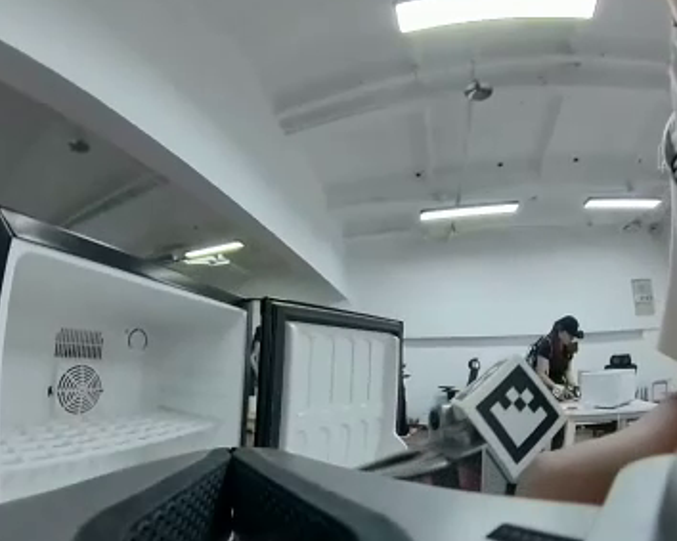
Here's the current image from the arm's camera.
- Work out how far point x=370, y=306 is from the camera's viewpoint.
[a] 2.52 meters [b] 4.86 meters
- b
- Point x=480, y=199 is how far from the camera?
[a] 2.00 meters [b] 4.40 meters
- b
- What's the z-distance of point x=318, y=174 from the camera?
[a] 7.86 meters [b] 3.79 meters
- b
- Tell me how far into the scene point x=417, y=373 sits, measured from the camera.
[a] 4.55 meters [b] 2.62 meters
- a
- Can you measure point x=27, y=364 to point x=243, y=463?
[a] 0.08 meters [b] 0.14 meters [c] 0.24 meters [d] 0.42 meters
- d
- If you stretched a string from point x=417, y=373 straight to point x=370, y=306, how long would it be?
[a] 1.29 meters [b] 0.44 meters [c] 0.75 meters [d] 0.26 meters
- a
